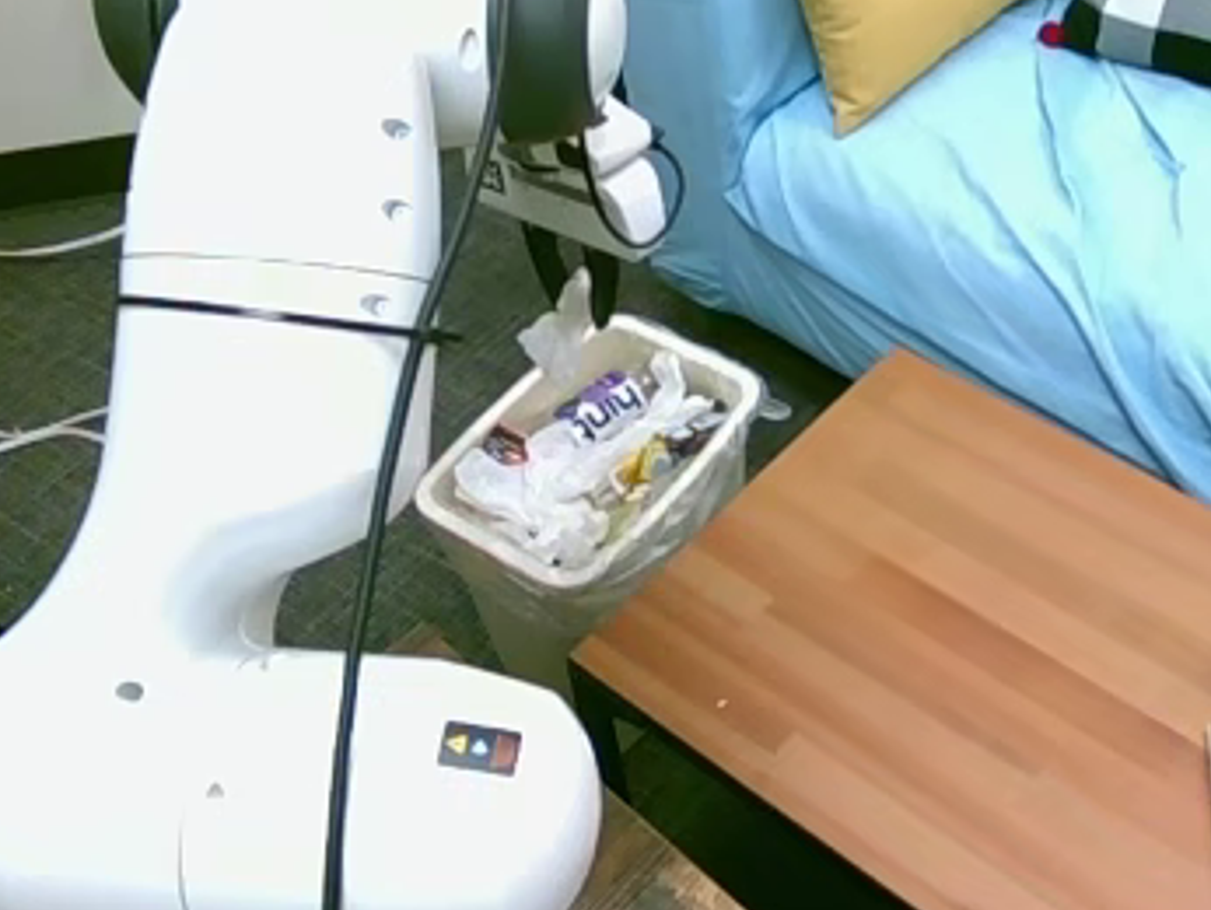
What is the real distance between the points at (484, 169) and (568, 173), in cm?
12.6
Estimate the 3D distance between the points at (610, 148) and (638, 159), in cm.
3.6
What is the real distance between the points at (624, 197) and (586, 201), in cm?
5.1
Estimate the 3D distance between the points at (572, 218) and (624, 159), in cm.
8.8
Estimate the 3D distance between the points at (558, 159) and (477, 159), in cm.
13.3
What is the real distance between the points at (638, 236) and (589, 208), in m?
0.05
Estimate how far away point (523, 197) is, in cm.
114.8
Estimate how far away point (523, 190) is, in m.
1.14
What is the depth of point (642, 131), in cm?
106.8
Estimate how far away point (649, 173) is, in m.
1.08
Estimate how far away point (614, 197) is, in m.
1.06
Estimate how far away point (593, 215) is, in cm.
109.8
